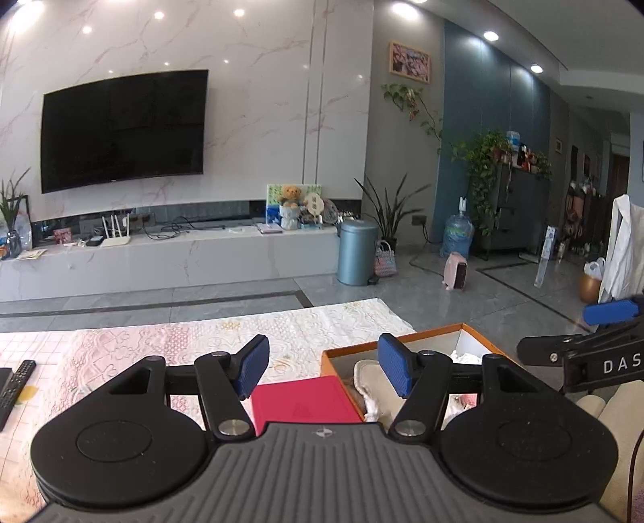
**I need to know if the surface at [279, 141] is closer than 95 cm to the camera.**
No.

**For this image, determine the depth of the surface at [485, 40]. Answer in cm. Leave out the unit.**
204.1

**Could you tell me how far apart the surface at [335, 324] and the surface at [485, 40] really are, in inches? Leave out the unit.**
128.4

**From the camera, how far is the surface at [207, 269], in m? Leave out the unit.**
1.763

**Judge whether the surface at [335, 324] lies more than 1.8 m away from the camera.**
No.

